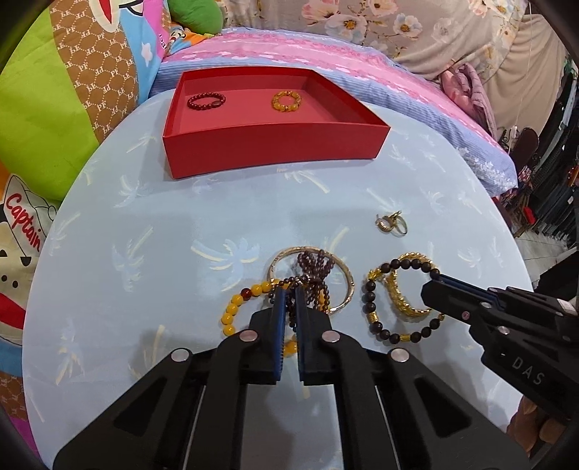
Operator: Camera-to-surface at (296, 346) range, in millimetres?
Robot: 129 millimeters
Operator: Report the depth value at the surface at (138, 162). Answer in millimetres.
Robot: 198 millimeters
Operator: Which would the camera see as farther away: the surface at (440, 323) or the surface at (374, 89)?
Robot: The surface at (374, 89)
